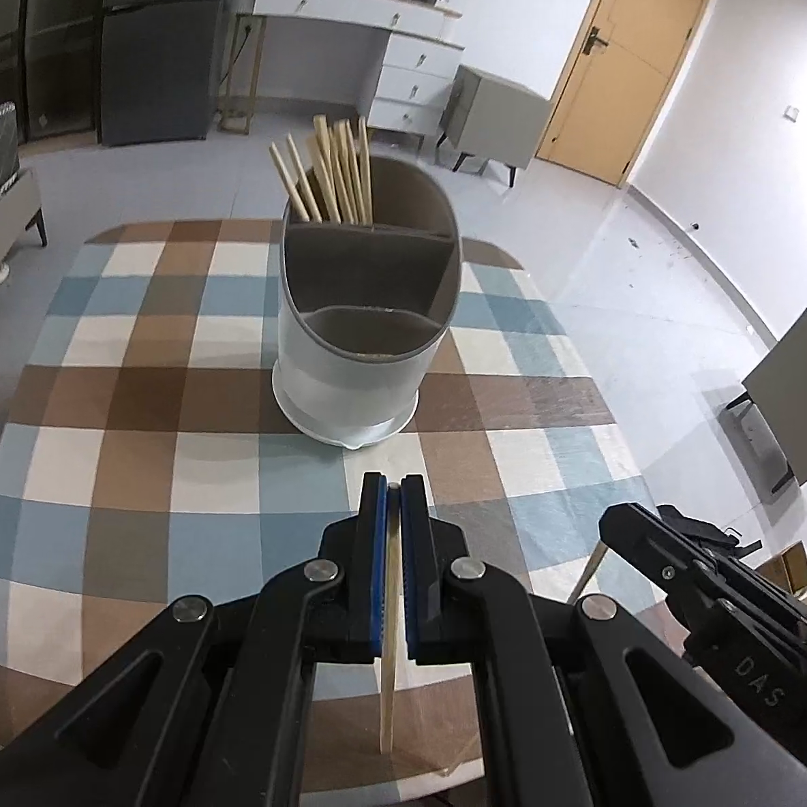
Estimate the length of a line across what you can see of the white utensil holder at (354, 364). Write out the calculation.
Real size ≈ 10.5 cm
Opposite edges: (278, 298), (456, 307)
Size in pixels = √((456 − 278)² + (307 − 298)²) = 178 px
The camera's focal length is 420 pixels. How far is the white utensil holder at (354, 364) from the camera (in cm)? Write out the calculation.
Depth = focal length × real size / size in pixels = 420 × 10.5 / 178 = 24.8 cm
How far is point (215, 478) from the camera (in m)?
0.270
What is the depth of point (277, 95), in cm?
176.4
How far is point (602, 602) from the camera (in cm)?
6.5
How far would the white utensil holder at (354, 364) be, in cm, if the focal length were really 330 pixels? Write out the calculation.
Depth = focal length × real size / size in pixels = 330 × 10.5 / 178 = 19.5 cm
